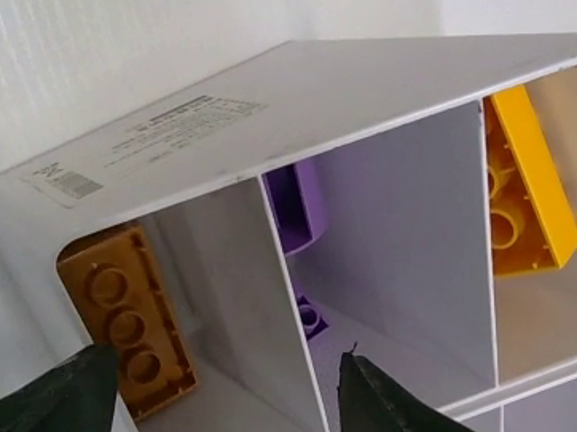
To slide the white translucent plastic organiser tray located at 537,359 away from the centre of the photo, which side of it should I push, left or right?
Left.
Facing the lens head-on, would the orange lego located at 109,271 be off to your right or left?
Right.
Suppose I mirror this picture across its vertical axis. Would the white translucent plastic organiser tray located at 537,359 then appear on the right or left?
Left.
